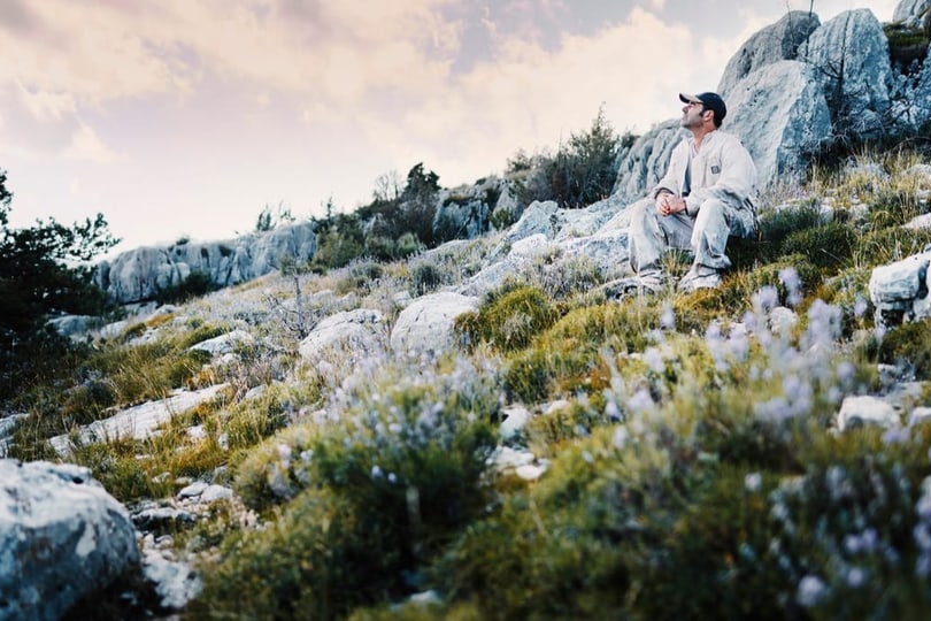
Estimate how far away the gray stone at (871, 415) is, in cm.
257.5
